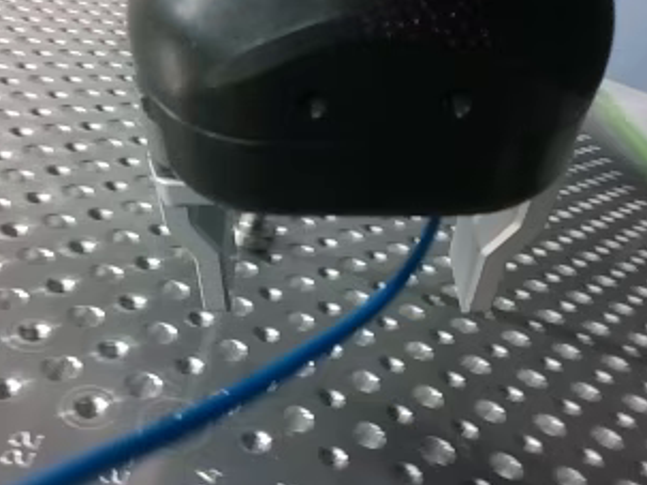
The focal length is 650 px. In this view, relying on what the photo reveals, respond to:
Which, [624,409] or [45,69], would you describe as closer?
[624,409]

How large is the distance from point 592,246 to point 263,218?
179mm

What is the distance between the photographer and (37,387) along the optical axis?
149mm

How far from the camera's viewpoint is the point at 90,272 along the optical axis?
0.188 m

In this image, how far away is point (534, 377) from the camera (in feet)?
0.716

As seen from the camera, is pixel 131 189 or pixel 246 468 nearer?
pixel 246 468

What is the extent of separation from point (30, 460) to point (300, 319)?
90 mm

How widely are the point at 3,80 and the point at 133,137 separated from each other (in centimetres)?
6.3

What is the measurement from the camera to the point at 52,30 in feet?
1.087

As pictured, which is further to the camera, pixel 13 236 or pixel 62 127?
pixel 62 127

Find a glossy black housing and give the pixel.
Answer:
(374, 92)

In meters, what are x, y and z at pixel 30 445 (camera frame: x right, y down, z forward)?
(-0.063, 0.043, 0.136)

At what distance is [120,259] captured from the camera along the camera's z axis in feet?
0.646

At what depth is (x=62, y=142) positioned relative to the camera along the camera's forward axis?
0.795 ft

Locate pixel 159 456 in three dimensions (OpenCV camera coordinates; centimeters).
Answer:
(-3.7, 4.8, 14.4)

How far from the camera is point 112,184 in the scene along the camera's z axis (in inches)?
9.11

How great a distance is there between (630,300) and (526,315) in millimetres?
71

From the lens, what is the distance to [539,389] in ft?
0.693
